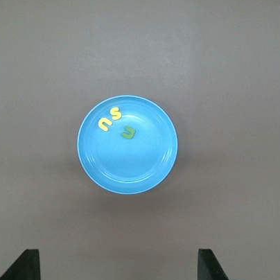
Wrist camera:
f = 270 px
What's the lateral misalignment of the blue plate at 138,167 relative to the jaws? 1.3 cm right
What depth does the camera see the blue plate at 138,167 at? 55.3 cm
